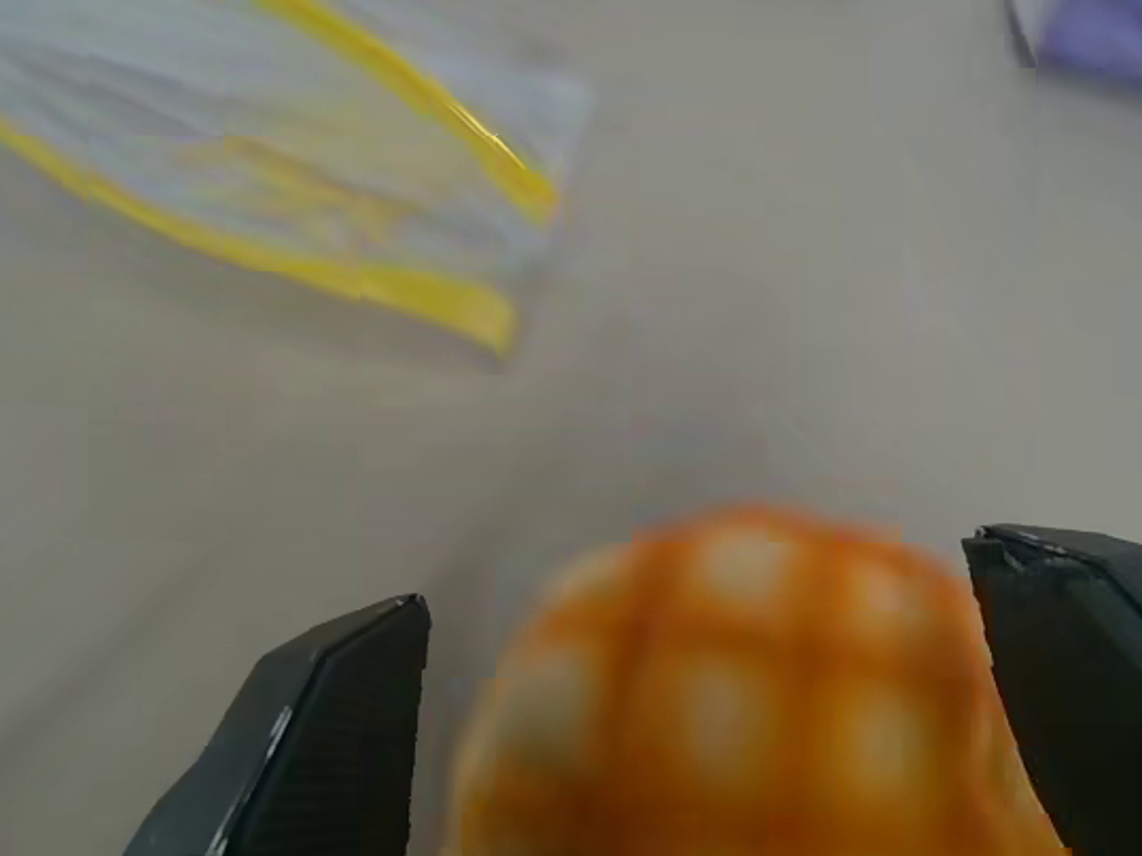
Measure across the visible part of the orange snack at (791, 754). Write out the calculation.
True span ≈ 6.5 cm
Edges: (451, 784), (1010, 735)
Apparent span = √((1010 − 451)² + (784 − 735)²) = 561 px
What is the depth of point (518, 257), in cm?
18.4
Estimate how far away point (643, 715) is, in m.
0.09
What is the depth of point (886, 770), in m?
0.09
